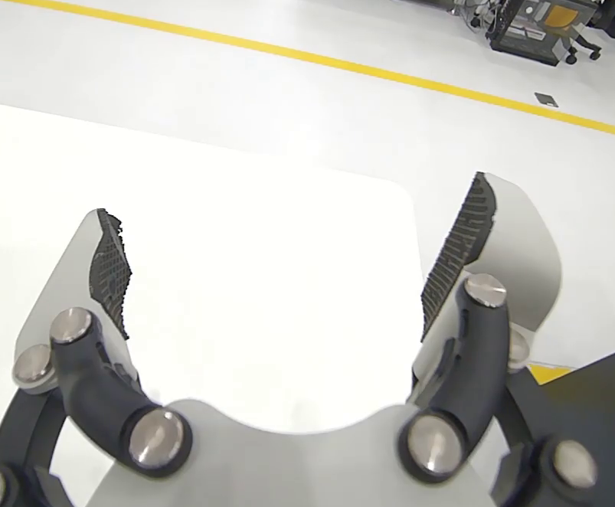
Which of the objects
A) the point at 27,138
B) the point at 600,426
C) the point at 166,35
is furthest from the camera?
the point at 166,35

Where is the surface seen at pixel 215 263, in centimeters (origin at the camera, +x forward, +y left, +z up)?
(34.6, 8.8, -1.0)

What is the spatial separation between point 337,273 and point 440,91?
180.8 cm

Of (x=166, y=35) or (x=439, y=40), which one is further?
(x=439, y=40)

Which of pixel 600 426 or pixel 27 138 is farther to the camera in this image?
pixel 600 426

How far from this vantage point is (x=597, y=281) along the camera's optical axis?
131.6 cm

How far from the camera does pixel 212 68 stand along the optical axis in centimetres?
160.6

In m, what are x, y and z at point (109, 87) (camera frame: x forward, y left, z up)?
(1.433, 0.846, 0.685)

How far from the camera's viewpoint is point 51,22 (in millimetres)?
1621

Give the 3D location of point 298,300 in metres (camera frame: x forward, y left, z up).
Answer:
(0.340, 0.011, -0.042)

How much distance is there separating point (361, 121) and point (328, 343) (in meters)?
1.418

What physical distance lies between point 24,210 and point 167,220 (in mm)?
132

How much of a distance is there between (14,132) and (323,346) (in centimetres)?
41.0

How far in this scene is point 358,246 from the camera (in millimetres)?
383

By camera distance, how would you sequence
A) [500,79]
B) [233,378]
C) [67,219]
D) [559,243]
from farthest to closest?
[500,79]
[559,243]
[67,219]
[233,378]

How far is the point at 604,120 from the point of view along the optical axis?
6.446ft

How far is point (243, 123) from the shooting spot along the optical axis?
1.443 meters

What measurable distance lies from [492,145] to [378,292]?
1.577 meters

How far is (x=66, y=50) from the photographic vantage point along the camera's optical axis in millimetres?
1523

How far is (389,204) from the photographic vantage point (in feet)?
1.391

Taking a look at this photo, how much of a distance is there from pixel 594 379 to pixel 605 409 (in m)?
0.075

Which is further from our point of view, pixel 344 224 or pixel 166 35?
pixel 166 35

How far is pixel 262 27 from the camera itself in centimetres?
188.5
